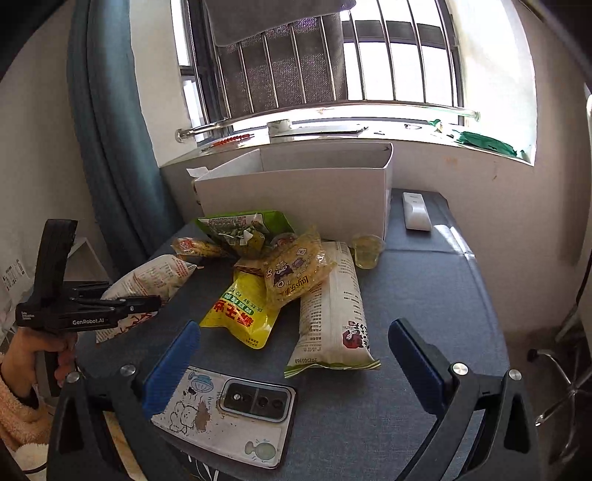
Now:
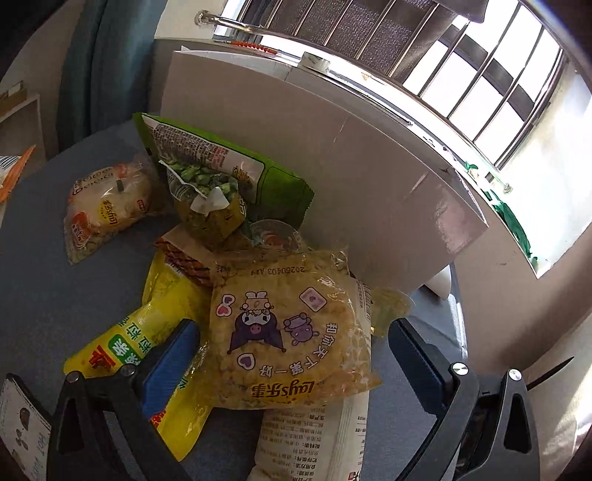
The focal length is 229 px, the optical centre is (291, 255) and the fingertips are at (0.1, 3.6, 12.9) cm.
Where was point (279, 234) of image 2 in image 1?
[286, 238]
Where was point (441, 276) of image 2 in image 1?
[415, 217]
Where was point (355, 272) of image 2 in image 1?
[334, 239]
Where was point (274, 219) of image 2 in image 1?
[281, 233]
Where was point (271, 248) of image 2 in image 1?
[282, 245]
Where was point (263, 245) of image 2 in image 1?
[279, 246]
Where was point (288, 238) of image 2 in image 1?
[290, 238]
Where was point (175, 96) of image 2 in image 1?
[208, 204]
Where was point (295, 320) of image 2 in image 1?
[296, 261]
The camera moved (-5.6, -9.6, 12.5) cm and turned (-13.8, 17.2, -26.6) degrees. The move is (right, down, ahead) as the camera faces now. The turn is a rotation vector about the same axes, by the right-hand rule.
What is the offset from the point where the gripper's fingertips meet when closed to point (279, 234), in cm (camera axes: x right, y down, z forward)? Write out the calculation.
Same point in image 1: (286, 238)
Lens distortion: small
Corrected for the turn = (286, 238) rotated by (13.8, -17.2, 26.6) degrees = (238, 162)
Parallax in y = 162 - 234 = -72 px
Pixels from centre = 162 - 255 = -93 px
Depth = (focal length * move down - pixels from centre * move ahead) / parallax = (229 * (-9.6) - (-93) * 12.5) / (-72) = (-2198.4 - (-1162.5)) / (-72) = -1035.9 / (-72) = 14.4 cm
Right of the camera = (x - centre x) * depth / focal length = (279 - 291) * 14.4 / 229 = -0.8 cm
Down from the camera = (y - centre y) * depth / focal length = (234 - 255) * 14.4 / 229 = -1.3 cm
From the fingertips = (right, down, depth) - fingertips = (-0.8, -1.3, 14.4) - (0.1, 3.6, 12.9) = (-0.9, -4.9, 1.5) cm
Between the fingers? no
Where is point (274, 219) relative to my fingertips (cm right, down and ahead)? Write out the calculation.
Same point in image 1: (281, 233)
Lens distortion: small
Corrected for the turn = (281, 233) rotated by (13.8, -17.2, 26.6) degrees = (235, 154)
Parallax in y = 154 - 219 = -65 px
Pixels from centre = 154 - 255 = -101 px
Depth = (focal length * move down - pixels from centre * move ahead) / parallax = (229 * (-9.6) - (-101) * 12.5) / (-65) = (-2198.4 - (-1262.5)) / (-65) = -935.9 / (-65) = 14.4 cm
Right of the camera = (x - centre x) * depth / focal length = (274 - 291) * 14.4 / 229 = -1.1 cm
Down from the camera = (y - centre y) * depth / focal length = (219 - 255) * 14.4 / 229 = -2.3 cm
From the fingertips = (right, down, depth) - fingertips = (-1.1, -2.3, 14.4) - (0.1, 3.6, 12.9) = (-1.2, -5.9, 1.5) cm
Between the fingers? no
